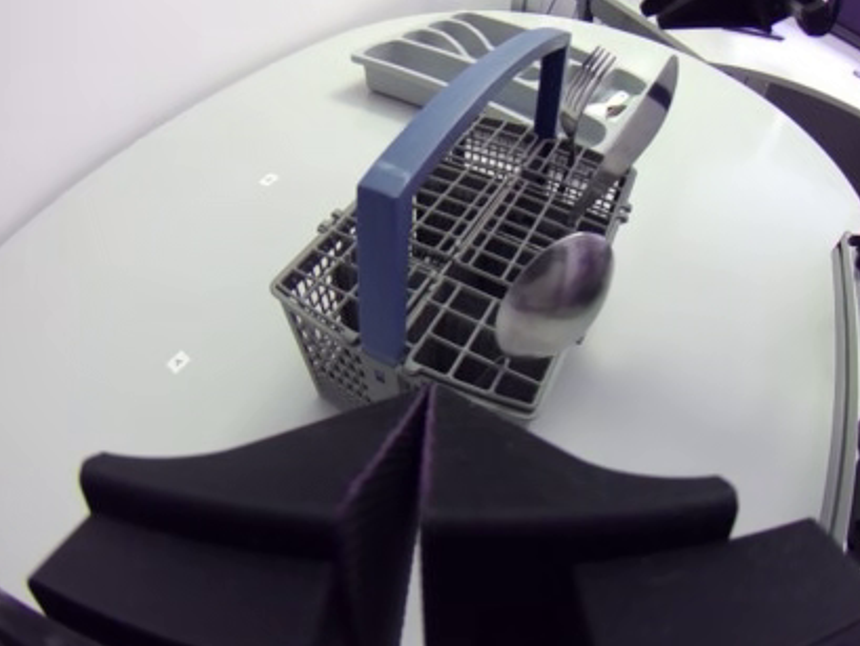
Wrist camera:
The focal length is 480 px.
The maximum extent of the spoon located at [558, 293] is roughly 0.05 m.
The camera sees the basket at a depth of 0.17 m.
